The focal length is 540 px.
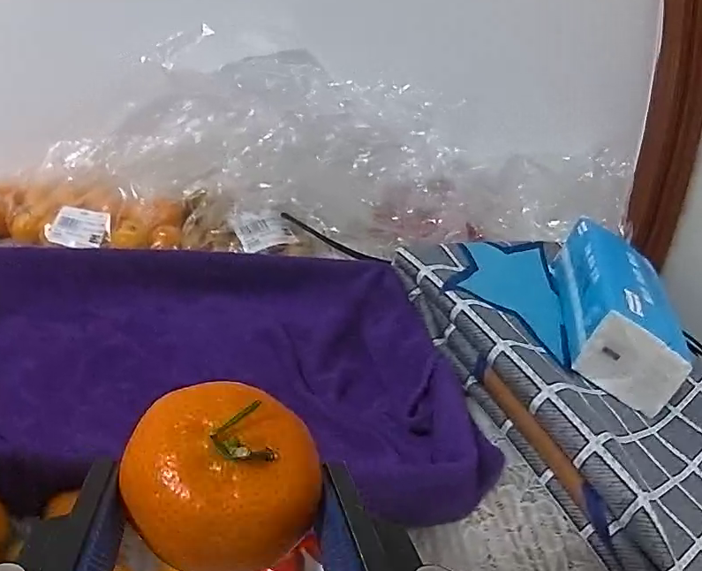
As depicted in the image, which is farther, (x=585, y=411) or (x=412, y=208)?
(x=412, y=208)

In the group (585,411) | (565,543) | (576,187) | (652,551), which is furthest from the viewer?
(576,187)

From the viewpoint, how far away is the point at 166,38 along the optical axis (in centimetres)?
46.0

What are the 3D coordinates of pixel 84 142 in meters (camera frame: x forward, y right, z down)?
(0.465, -0.248, -0.143)

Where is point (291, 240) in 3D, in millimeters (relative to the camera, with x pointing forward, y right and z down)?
(448, -48, -37)

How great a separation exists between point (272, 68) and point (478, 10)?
0.741 ft

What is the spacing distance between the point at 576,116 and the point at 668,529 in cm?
47.6

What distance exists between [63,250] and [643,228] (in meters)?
0.646

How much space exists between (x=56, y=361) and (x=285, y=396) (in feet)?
0.478

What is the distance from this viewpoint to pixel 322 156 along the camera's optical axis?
501 millimetres

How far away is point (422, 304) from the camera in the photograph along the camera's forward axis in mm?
392

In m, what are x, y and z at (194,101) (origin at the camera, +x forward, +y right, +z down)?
(0.479, -0.140, -0.177)

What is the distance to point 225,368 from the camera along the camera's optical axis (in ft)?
1.077

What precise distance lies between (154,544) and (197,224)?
38.3 cm

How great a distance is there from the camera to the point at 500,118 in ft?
1.843

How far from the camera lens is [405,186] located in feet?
1.697

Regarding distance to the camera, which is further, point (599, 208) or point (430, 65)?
point (599, 208)

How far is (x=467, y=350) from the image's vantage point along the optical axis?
0.348m

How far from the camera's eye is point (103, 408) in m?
0.278

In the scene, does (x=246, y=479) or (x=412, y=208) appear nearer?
(x=246, y=479)

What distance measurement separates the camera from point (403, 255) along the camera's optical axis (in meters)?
0.403

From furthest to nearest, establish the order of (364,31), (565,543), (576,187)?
(576,187)
(364,31)
(565,543)

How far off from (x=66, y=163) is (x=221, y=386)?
442 millimetres
